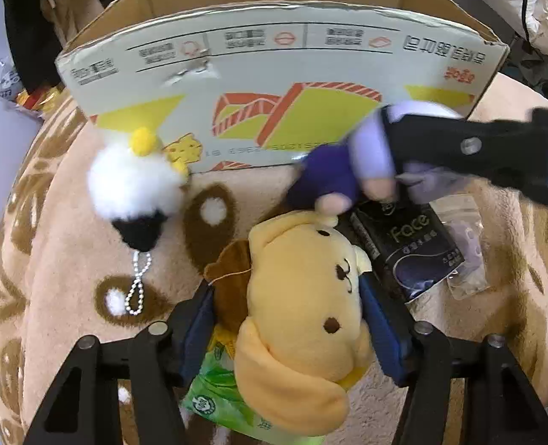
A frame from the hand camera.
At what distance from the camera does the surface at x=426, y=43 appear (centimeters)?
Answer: I'd estimate 8.4 cm.
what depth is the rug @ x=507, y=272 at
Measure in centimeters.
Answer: 14.3 cm.
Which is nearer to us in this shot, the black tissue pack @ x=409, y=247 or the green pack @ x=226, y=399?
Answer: The green pack is in front.
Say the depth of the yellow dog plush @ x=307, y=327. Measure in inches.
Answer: The depth is 3.3 in.
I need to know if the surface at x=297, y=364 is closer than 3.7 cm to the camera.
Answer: Nope.
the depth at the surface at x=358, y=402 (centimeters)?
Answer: That's 12.2 cm.
